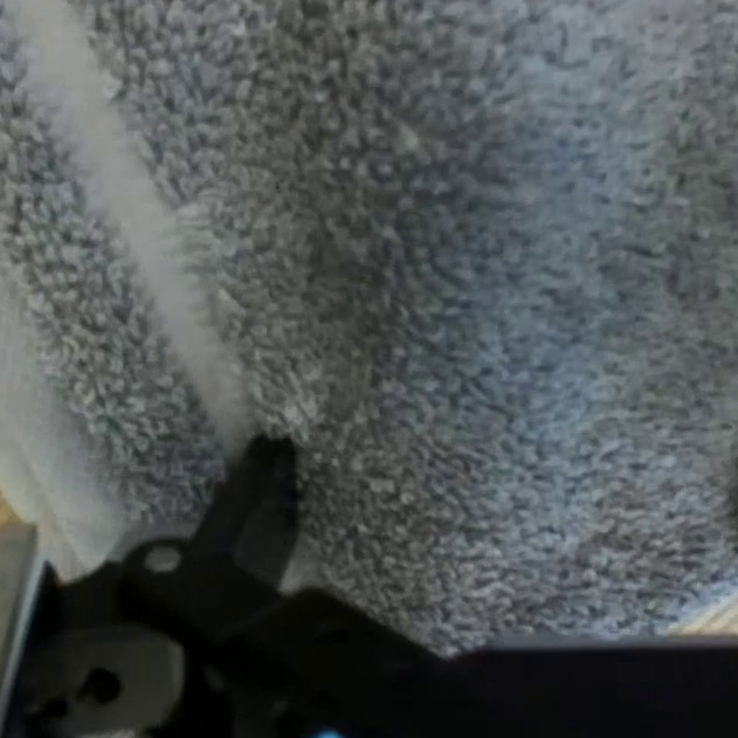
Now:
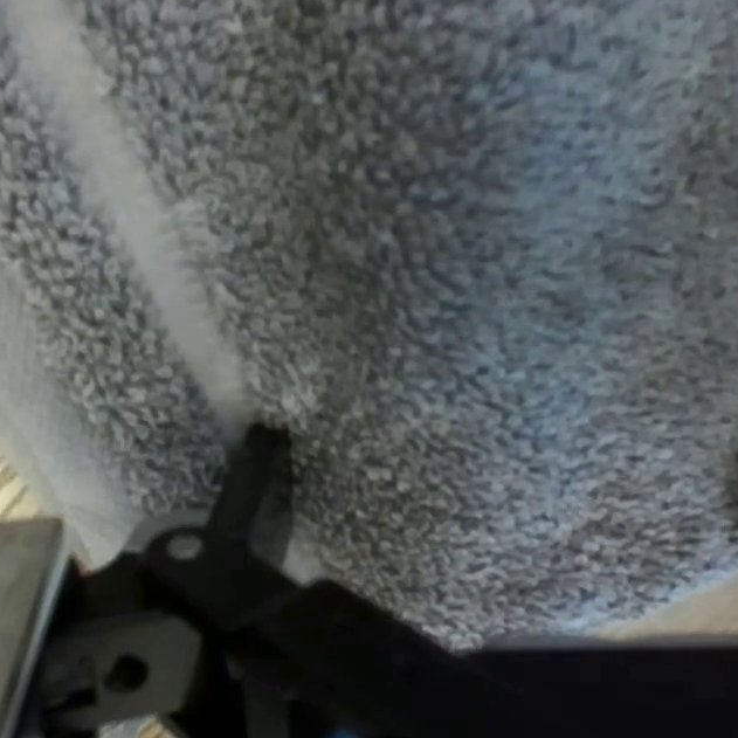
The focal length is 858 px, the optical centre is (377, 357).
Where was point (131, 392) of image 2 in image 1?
moved
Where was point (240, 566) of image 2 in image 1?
on the gripper
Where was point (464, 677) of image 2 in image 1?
on the gripper
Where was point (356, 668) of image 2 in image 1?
on the gripper
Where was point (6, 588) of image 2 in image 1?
on the gripper
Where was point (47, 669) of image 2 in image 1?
on the gripper
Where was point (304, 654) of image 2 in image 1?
on the gripper
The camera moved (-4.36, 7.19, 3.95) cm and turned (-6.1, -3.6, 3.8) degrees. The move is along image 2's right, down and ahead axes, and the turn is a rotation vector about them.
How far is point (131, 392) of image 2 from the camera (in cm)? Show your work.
In image 1: it moved, so can't triangulate
Depth by eye ≈ 15.2 cm
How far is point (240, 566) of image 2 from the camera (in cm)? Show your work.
In image 1: it moves with the camera, so can't triangulate
Depth by eye ≈ 10.8 cm
